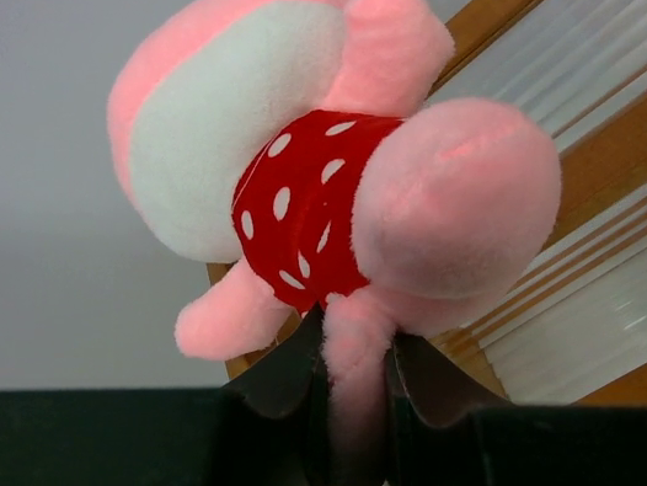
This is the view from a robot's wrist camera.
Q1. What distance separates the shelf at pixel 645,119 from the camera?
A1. 5.1 in.

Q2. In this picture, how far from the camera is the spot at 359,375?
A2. 3.5 in.

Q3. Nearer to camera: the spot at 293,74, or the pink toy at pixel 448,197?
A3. The pink toy at pixel 448,197.

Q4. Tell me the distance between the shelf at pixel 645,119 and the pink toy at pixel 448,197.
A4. 3.6 in.

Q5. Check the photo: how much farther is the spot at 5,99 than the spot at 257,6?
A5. 6.4 in.

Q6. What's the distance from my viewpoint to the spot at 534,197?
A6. 3.3 in.

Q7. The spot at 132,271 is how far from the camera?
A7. 16.0 in.

